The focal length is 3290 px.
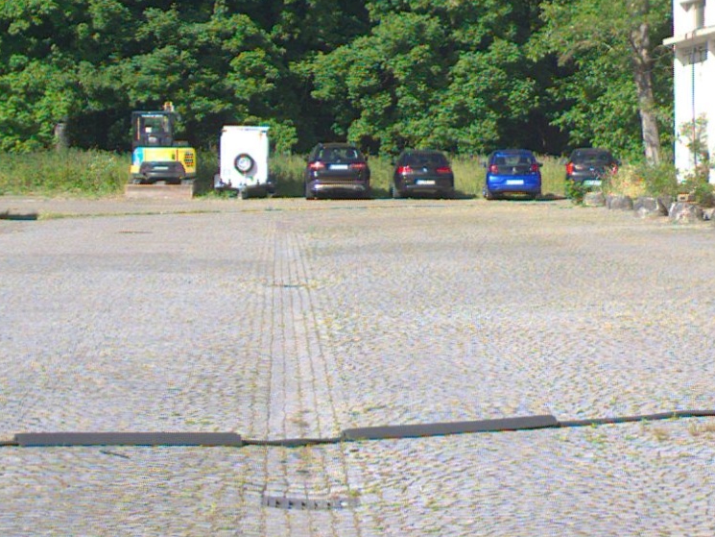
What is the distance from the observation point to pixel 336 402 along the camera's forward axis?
66.6 ft

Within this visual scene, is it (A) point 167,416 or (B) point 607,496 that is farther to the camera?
(A) point 167,416

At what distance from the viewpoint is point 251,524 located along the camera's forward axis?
13859mm

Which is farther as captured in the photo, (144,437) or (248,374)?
(248,374)

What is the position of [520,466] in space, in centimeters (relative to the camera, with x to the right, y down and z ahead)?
(79, 96, 1598)

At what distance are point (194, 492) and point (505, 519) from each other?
193 cm

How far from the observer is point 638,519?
13.7m

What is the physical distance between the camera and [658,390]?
775 inches

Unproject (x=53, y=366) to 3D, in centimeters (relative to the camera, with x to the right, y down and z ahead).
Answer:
(-212, 67, 2298)

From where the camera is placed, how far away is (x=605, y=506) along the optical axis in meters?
14.2

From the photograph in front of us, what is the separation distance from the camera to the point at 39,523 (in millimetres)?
13795

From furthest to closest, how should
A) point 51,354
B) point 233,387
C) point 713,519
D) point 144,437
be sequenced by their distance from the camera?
point 51,354
point 233,387
point 144,437
point 713,519

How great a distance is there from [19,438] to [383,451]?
1.99 meters

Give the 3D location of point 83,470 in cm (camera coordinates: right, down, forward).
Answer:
(-133, 97, 1600)

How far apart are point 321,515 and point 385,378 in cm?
762

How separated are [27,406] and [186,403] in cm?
94

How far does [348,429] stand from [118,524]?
487cm

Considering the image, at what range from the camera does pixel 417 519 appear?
14.1 m

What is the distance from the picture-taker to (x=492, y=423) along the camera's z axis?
18.0m

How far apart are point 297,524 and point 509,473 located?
2119 millimetres

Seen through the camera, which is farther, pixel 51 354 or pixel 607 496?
pixel 51 354

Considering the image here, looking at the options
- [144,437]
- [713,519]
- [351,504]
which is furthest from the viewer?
[144,437]

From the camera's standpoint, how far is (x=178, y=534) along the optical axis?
1349 cm
